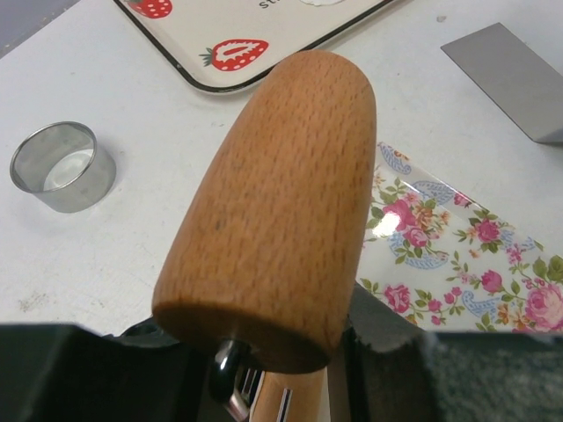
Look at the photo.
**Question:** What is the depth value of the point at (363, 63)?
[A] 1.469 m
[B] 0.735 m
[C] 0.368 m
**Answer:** C

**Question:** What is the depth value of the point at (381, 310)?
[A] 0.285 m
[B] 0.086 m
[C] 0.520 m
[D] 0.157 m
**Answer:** B

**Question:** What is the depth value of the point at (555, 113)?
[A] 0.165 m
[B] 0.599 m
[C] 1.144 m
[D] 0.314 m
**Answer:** D

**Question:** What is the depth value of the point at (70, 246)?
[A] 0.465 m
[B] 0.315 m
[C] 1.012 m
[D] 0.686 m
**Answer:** B

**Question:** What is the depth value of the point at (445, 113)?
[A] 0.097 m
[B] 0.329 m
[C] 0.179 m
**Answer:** B

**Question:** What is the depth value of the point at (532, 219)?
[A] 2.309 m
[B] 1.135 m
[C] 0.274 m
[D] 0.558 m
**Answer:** C

